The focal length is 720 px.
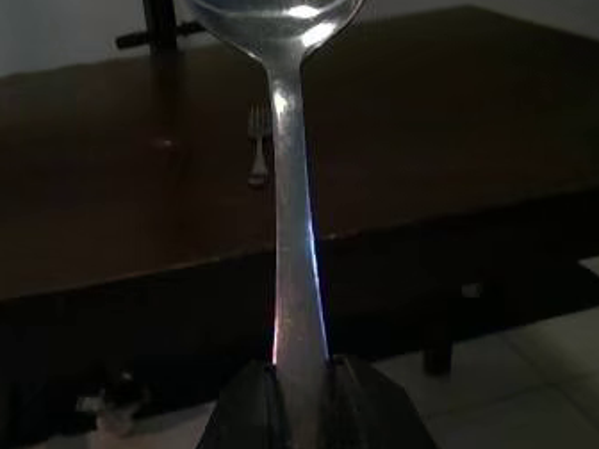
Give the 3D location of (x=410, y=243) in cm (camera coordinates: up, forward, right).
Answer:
(-1.1, 41.8, 6.2)

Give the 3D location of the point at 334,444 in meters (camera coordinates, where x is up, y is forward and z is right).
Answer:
(-0.027, 0.089, 0.004)

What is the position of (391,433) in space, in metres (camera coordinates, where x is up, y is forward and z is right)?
(-0.024, 0.084, 0.011)

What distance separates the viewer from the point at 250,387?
0.095m

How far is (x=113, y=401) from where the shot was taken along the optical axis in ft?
3.853

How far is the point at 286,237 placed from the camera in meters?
0.117

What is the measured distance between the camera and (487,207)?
0.425m

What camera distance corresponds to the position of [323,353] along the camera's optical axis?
10.3 cm

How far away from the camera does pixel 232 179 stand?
1.602ft

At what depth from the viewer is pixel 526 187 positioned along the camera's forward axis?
17.47 inches

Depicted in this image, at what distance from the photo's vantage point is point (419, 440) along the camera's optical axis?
0.277 ft

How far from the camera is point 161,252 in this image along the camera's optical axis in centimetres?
39.0
